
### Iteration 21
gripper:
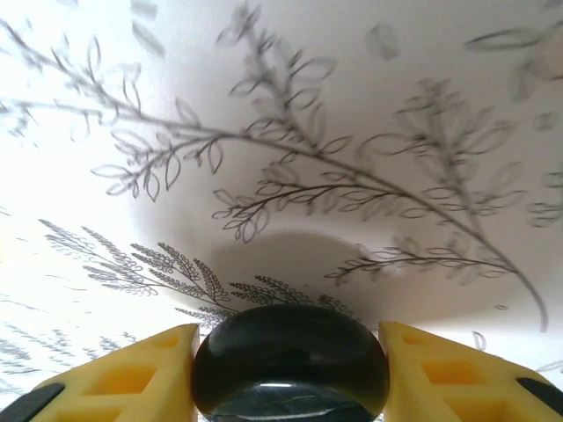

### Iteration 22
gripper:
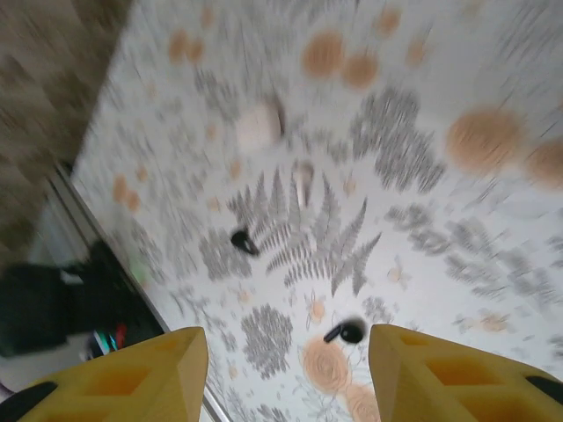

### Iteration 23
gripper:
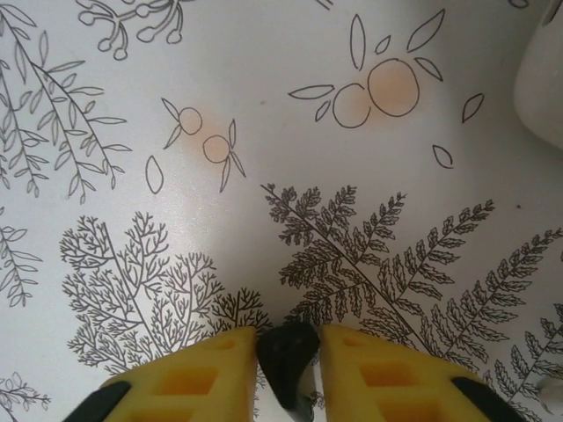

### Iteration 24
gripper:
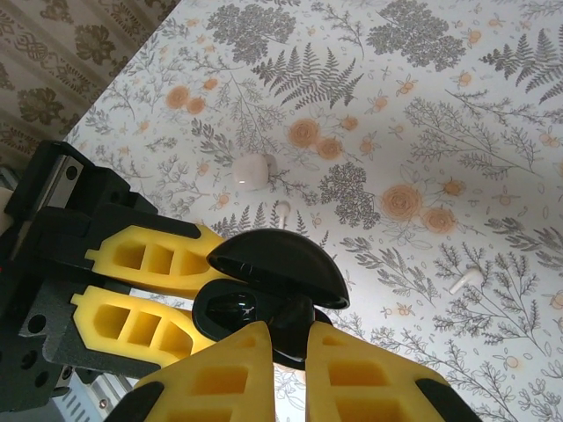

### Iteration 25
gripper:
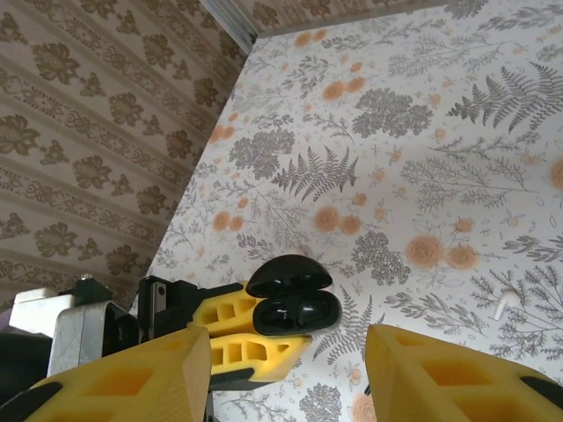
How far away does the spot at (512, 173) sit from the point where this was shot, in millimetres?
390mm.
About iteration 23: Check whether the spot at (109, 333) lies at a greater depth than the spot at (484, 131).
Yes.
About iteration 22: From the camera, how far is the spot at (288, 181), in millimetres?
299mm.
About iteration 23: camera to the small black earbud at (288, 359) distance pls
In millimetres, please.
86mm.
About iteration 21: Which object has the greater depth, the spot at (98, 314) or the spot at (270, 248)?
The spot at (98, 314).
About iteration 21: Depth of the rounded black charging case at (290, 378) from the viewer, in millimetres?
71mm.
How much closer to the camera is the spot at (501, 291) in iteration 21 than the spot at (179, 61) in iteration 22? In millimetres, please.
325mm.
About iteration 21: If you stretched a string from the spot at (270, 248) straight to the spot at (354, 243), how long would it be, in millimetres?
20mm.
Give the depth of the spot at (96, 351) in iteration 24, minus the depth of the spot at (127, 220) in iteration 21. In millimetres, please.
36mm.
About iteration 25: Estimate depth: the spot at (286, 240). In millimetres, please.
533mm.
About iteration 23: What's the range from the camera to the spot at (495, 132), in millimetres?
78mm.
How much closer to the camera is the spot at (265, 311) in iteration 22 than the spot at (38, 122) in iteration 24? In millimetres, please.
292mm.
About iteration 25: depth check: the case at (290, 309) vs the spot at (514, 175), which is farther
The spot at (514, 175).
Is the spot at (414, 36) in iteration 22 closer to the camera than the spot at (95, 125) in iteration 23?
No.
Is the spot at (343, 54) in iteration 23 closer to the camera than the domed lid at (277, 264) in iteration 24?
Yes.
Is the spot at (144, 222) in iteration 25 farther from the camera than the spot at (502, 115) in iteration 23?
Yes.
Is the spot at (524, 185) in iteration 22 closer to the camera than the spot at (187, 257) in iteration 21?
No.
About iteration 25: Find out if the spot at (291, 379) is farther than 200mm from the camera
Yes.
